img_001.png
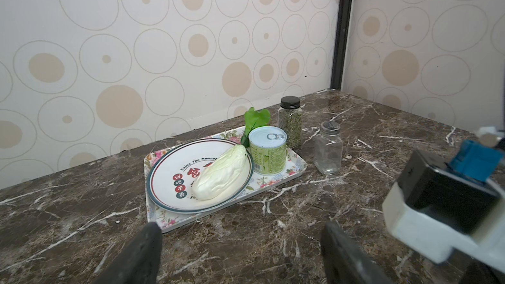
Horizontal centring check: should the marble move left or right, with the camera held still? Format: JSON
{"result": "right"}
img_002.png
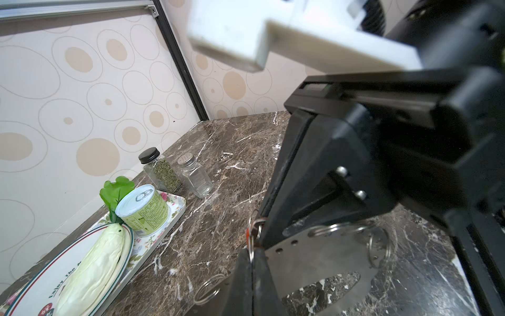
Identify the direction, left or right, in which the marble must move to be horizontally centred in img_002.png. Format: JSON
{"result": "left"}
